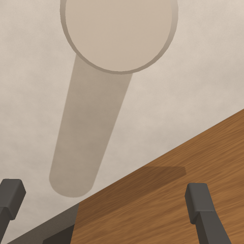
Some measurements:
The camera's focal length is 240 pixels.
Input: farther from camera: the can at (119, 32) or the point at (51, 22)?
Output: the point at (51, 22)
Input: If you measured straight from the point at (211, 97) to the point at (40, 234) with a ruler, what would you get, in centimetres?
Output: approximately 234.7 cm
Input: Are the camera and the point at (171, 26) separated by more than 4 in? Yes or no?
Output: yes
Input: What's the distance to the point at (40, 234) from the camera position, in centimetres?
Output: approximately 219.3 cm
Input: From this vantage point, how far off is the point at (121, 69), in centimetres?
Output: approximately 14.5 cm
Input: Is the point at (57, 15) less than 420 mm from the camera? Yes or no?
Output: yes
